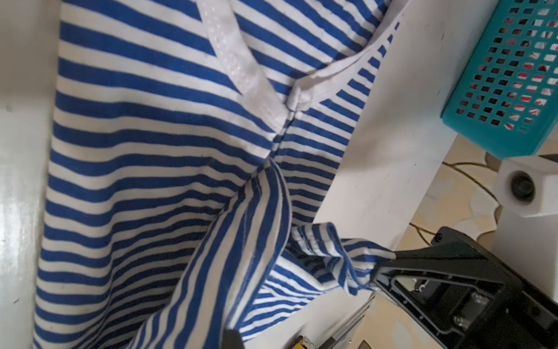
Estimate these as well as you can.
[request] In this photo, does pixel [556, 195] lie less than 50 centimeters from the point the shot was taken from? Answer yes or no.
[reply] Yes
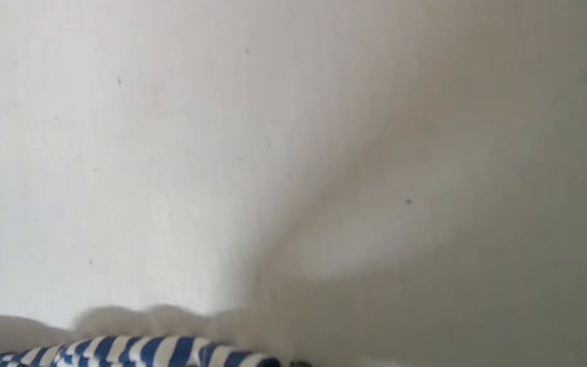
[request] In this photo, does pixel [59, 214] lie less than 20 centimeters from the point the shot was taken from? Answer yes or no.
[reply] Yes
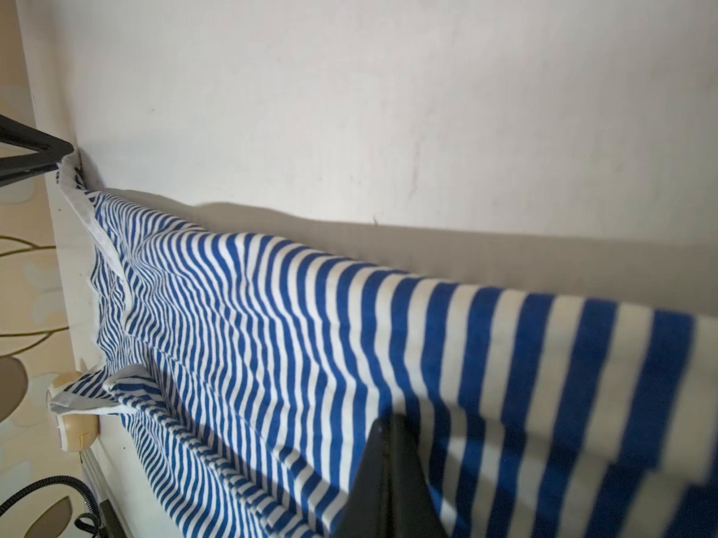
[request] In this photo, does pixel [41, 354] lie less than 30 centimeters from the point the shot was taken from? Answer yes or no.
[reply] No
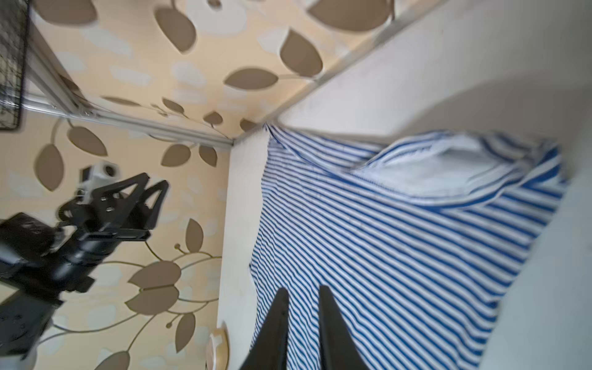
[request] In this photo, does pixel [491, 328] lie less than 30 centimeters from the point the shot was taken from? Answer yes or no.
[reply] Yes
